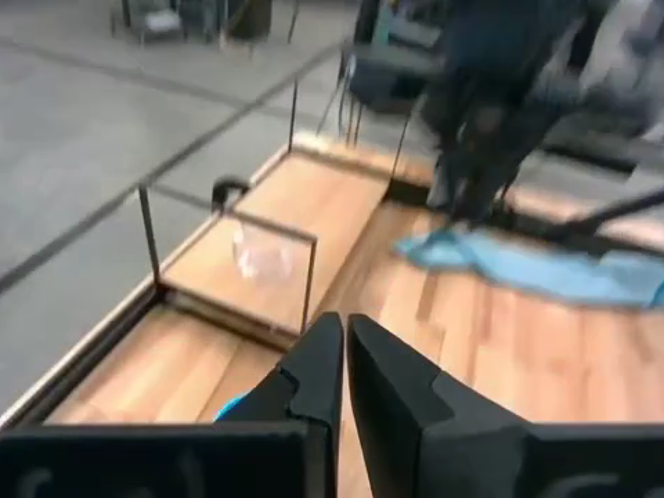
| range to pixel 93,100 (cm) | 279.1 |
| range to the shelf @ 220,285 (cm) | 55.8 |
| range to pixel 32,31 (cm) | 362.7 |
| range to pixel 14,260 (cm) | 165.0 |
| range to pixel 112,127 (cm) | 254.1 |
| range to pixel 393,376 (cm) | 7.2 |
